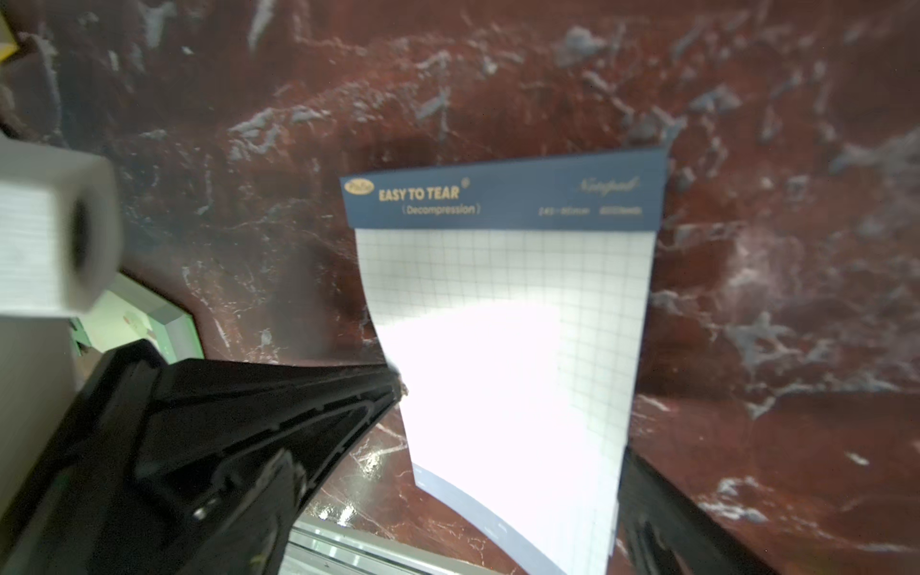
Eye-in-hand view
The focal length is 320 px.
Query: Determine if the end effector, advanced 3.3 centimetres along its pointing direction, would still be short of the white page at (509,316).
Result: no
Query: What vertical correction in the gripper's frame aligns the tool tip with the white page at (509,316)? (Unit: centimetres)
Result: 3.5 centimetres up
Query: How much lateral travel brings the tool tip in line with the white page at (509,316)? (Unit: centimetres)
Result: 1.7 centimetres right
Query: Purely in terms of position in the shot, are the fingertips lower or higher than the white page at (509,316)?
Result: lower
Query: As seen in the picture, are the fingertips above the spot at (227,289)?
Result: no
